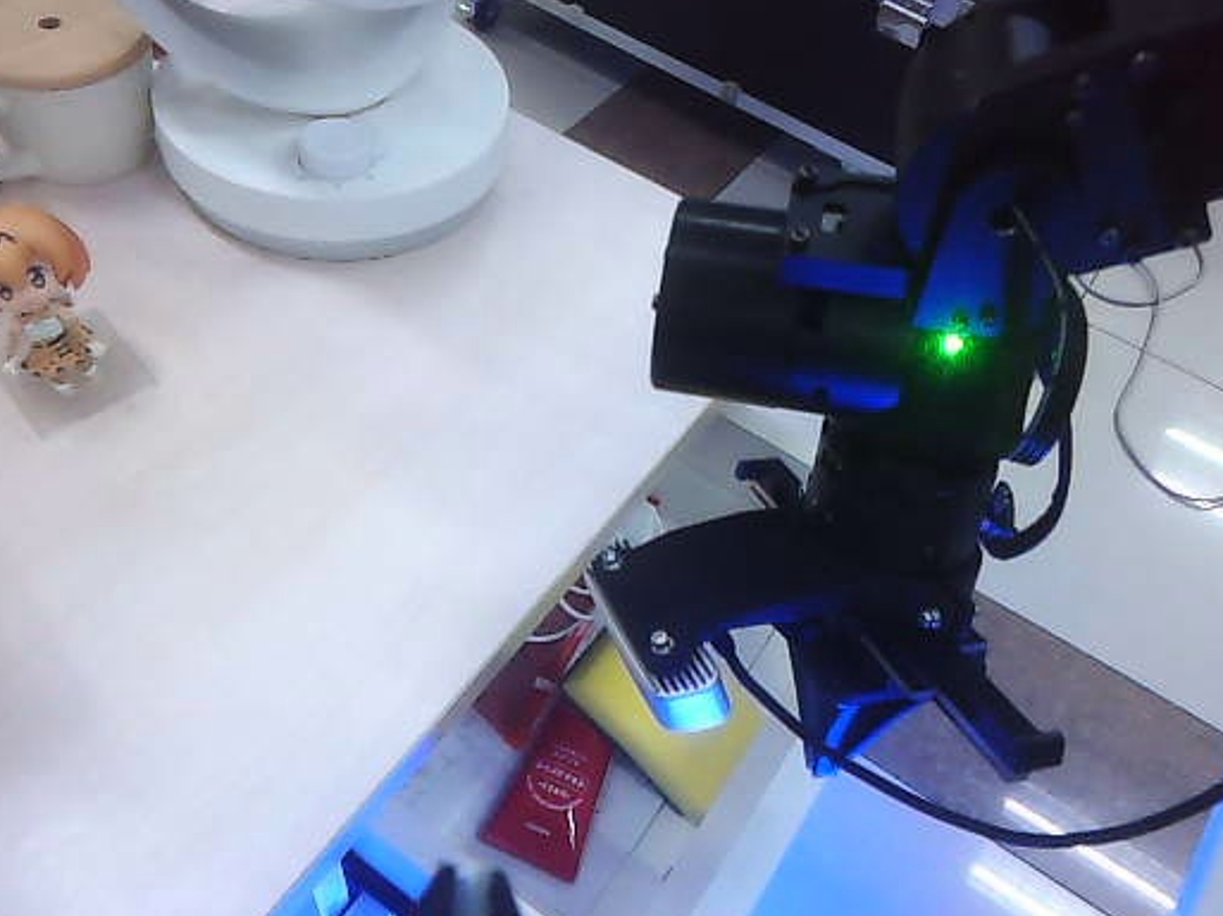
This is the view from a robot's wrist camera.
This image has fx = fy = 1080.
If this photo were mirrored side-to-side, on which side of centre would the mug @ [29, 79] be: left or right?
right
Suppose you stand behind the camera facing the same way. Which shoulder, right or left, is the mug @ [29, 79] farther from?
right
